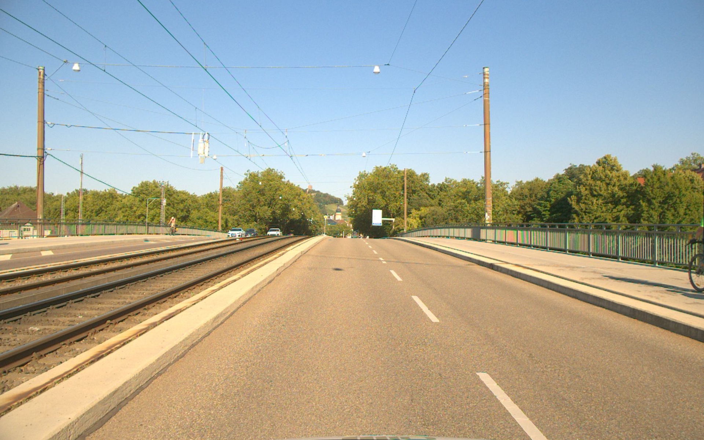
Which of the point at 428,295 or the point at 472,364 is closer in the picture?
the point at 472,364

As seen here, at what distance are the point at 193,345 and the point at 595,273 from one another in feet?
35.7

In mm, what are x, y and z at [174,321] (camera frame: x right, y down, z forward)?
(-2372, 1289, 7662)

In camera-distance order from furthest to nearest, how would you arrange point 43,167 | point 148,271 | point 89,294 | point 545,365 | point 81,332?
point 43,167 > point 148,271 > point 89,294 > point 81,332 > point 545,365

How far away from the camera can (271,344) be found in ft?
23.4

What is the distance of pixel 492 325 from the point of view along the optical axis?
8.53 meters

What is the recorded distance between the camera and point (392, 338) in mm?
7516

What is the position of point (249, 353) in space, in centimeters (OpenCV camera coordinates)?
(-124, 149, 676)

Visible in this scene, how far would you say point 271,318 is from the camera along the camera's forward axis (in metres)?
9.00

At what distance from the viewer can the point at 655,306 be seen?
941 cm

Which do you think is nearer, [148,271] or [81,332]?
[81,332]

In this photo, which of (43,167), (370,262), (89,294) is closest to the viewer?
(89,294)

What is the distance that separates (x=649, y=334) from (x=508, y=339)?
205cm

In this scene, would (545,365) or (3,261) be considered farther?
(3,261)

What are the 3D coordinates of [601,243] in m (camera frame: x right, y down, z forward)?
(8.97, 0.94, 21.81)

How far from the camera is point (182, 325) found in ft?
24.6

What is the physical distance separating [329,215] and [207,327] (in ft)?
174

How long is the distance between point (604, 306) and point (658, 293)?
3.93 ft

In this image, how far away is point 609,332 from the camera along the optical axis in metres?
8.14

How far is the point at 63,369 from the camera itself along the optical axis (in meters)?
5.29

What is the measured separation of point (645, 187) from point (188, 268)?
179 feet

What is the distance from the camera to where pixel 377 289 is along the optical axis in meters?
12.8

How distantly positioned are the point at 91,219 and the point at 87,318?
42.2m
